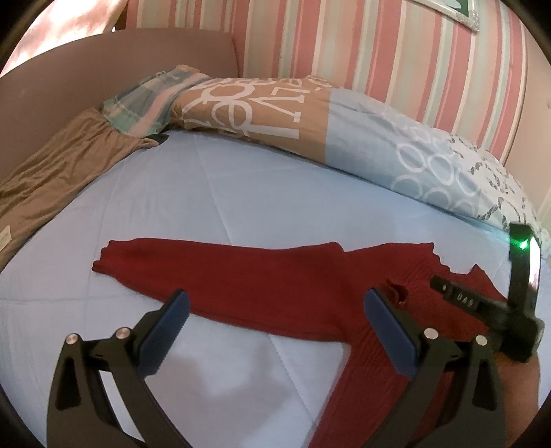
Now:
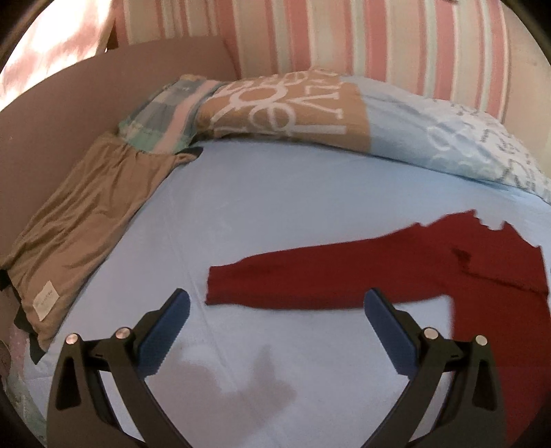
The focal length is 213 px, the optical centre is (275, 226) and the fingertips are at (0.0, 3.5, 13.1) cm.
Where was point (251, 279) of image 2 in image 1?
[131, 260]
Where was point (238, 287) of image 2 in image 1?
[119, 263]
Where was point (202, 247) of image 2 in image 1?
[120, 224]
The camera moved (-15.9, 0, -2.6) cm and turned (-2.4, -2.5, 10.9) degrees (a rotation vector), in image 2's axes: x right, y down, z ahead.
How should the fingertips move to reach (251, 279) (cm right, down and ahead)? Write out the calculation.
In image 1: (131, 260)
Lens distortion: too large to triangulate
Estimated depth ≈ 30.3 cm
Right of the camera ≈ -3.5 cm
Down from the camera ≈ 7.8 cm
From the fingertips = (right, down, depth) - fingertips = (-3.5, 7.8, 30.3) - (0.0, 3.5, 13.1) = (-3.5, 4.3, 17.2) cm
Between the fingers? no
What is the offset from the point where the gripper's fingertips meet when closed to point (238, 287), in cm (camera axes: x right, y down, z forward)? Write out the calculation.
In image 1: (119, 263)
Lens distortion: too large to triangulate
Estimated depth ≈ 29.4 cm
Right of the camera ≈ -5.3 cm
Down from the camera ≈ 8.8 cm
From the fingertips = (right, down, depth) - fingertips = (-5.3, 8.8, 29.4) - (0.0, 3.5, 13.1) = (-5.3, 5.3, 16.3) cm
Between the fingers? no
